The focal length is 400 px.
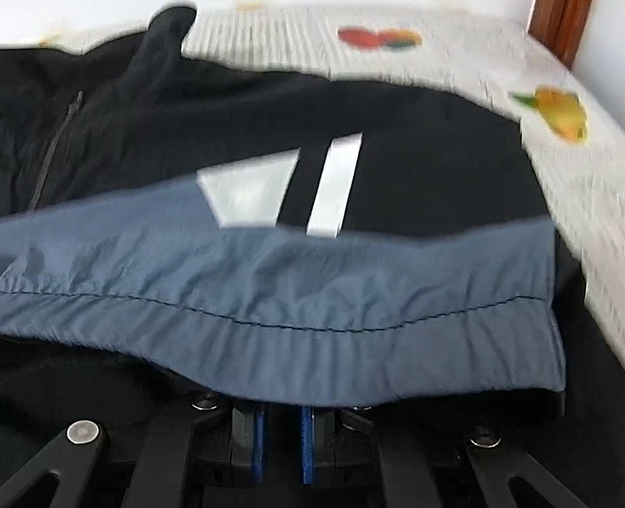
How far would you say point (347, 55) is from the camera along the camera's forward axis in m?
0.306

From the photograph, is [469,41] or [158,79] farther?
[469,41]

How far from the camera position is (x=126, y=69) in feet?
0.868

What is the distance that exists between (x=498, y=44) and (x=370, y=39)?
15.0 cm

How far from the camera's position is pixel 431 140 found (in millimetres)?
210

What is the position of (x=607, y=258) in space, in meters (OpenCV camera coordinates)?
(0.179, 0.007, 0.191)

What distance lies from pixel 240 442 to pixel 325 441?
18 millimetres

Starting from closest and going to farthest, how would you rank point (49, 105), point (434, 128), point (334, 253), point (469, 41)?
point (334, 253), point (434, 128), point (49, 105), point (469, 41)

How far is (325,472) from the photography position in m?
0.071

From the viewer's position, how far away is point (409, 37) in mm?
335

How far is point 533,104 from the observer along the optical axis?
0.910 feet

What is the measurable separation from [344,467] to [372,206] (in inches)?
5.18

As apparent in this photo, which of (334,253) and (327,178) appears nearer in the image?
(334,253)

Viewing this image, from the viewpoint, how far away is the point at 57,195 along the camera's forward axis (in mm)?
213

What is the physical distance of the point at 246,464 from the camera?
6.8cm

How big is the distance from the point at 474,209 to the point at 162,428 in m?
0.165

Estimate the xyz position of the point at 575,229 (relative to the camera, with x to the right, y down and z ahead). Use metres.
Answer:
(0.160, -0.011, 0.203)

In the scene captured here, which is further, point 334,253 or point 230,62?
point 230,62

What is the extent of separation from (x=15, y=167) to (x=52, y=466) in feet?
0.861

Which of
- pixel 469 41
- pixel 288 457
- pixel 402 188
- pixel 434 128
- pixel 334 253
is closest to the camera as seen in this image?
pixel 288 457

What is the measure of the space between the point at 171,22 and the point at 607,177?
33.8cm

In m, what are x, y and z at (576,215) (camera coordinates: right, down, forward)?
(0.167, -0.020, 0.210)

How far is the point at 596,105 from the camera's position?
0.291 metres
